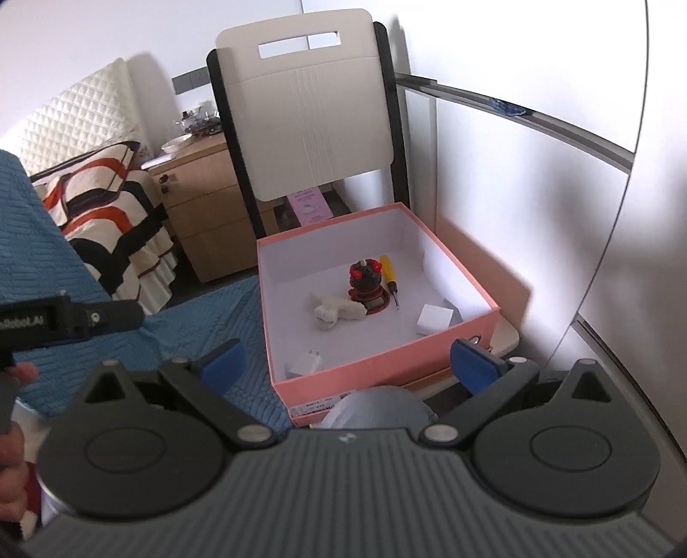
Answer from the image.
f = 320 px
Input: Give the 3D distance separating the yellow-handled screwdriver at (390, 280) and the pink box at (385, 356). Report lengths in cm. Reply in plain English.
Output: About 25.4 cm apart.
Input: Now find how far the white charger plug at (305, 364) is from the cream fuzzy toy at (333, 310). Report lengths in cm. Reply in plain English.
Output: Estimated: 11.3 cm.
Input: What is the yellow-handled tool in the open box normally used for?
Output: It is a screwdriver, used for tightening or loosening screws.
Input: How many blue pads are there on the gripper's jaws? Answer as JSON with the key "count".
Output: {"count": 2}
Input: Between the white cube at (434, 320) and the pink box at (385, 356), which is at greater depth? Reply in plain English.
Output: The white cube, it's more distant.
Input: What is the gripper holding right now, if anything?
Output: Nothing, its jaws are open
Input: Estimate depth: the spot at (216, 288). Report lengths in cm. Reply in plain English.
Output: It's about 133.1 cm away.
